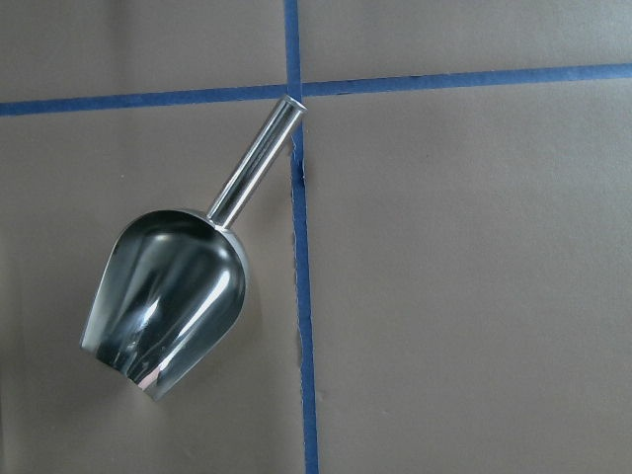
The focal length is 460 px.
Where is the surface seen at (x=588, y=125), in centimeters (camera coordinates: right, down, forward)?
(19.7, -8.0, 33.1)

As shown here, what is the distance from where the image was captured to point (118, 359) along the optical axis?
325mm

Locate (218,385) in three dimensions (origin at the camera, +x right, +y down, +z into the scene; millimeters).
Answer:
(-75, 115, 348)

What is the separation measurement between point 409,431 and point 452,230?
15.4 centimetres

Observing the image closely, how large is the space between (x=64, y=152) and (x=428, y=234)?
0.926ft

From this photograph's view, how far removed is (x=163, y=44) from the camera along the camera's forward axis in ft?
1.124

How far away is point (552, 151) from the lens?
33.3cm

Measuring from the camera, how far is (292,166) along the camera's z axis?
0.341 metres

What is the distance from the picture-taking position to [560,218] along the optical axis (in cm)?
33.4

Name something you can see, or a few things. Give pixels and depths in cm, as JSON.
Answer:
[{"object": "metal scoop", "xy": [168, 295], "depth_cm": 31.3}]

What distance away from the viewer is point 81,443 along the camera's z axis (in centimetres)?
35.5

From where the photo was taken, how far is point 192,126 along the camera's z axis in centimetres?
34.4

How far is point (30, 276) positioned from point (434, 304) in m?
0.311

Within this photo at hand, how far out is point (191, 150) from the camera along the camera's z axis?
344 mm

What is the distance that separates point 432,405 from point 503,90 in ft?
0.782
